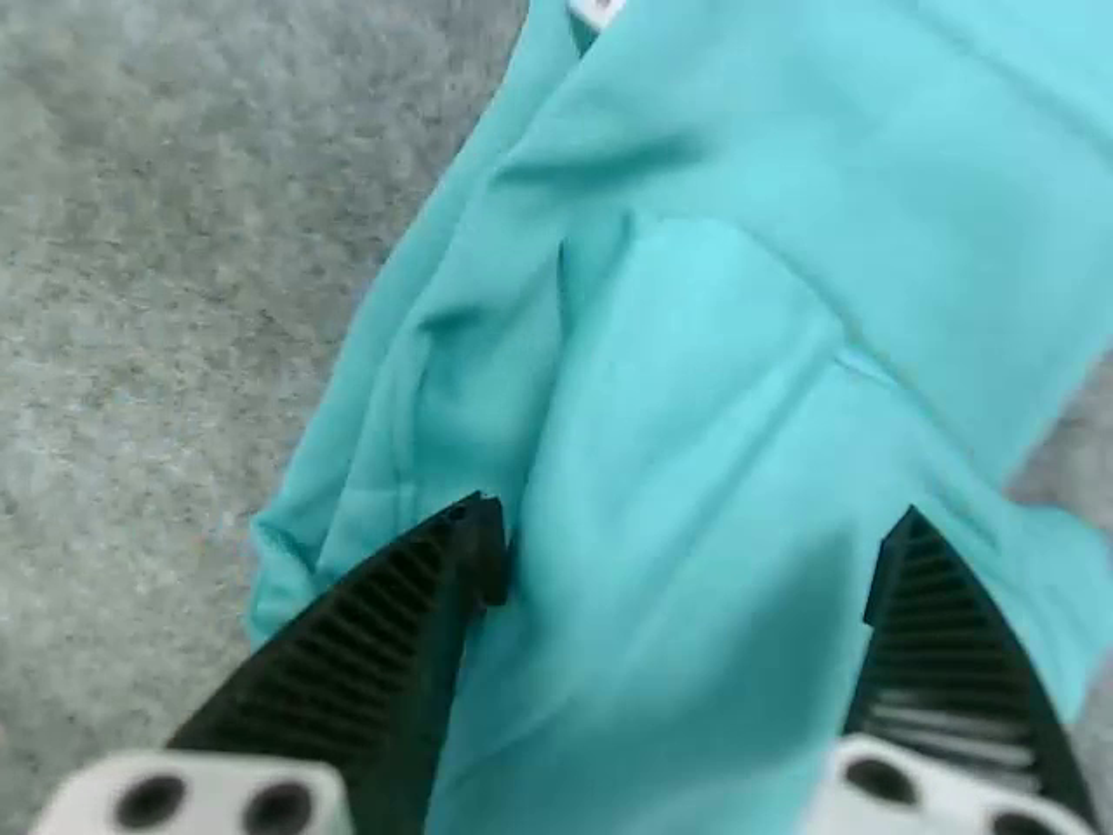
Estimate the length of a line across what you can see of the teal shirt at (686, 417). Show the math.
Actual size ≈ 13.3 cm
Endpoints: (313, 417), (1053, 417)
Size in the image = 1053 − 313 = 740 px
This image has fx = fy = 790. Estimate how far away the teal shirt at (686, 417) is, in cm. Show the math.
Depth = focal length × actual size / size in the image = 790 × 13.3 / 740 = 14.2 cm
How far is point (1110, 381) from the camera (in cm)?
15.0
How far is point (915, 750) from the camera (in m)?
0.078
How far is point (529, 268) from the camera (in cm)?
13.3
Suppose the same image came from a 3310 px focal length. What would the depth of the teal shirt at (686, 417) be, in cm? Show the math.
Depth = focal length × actual size / size in the image = 3310 × 13.3 / 740 = 59.5 cm
